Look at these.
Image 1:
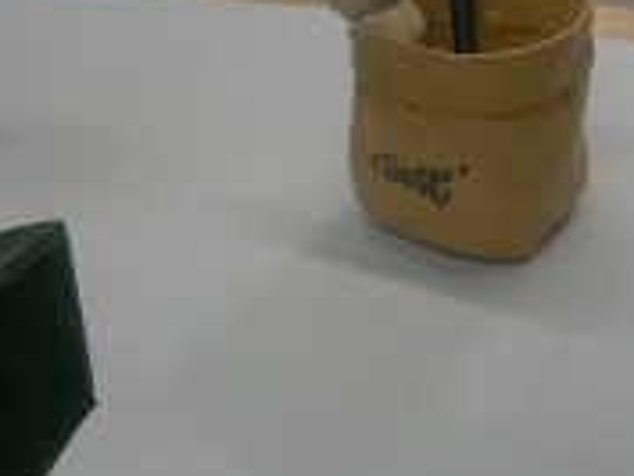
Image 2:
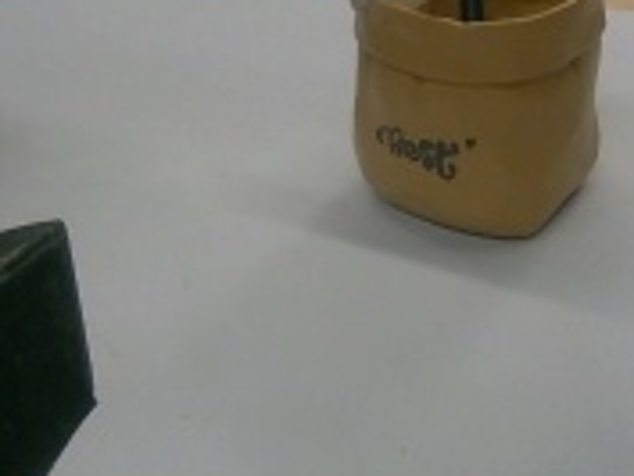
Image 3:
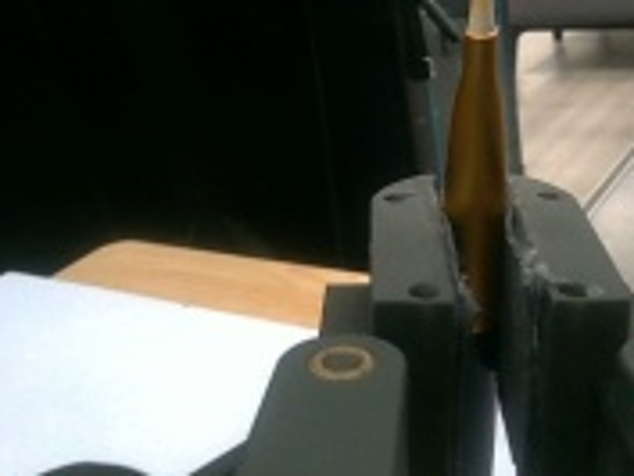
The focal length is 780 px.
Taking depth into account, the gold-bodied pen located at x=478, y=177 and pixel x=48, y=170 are 144.8 centimeters apart.
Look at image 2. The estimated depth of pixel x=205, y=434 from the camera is 21.2 centimeters.
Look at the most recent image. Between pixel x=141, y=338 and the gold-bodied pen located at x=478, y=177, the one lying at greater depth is pixel x=141, y=338.
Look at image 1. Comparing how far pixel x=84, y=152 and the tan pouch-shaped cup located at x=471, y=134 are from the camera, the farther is pixel x=84, y=152.
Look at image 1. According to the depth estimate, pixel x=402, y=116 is 24.4 centimeters from the camera.
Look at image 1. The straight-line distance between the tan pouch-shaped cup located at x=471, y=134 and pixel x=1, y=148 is 25.6 centimeters.
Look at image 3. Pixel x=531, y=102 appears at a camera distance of 303.1 centimeters.
